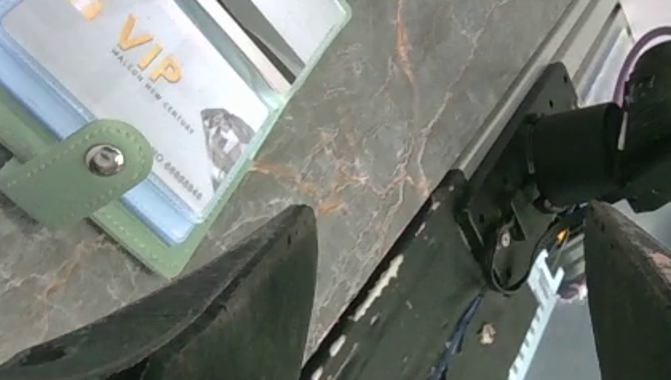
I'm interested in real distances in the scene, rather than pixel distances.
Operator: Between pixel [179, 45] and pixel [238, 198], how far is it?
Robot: They're about 63 millimetres apart.
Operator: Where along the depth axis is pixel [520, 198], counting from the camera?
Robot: About 424 millimetres from the camera.
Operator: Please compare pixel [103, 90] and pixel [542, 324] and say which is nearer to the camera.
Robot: Looks like pixel [103, 90].
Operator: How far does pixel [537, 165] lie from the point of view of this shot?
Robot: Pixel [537, 165] sits about 426 millimetres away.
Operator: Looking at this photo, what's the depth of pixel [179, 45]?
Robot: 255 millimetres from the camera.
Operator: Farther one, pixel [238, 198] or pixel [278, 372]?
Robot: Looks like pixel [238, 198].
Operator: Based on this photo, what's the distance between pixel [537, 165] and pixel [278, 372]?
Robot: They're about 338 millimetres apart.
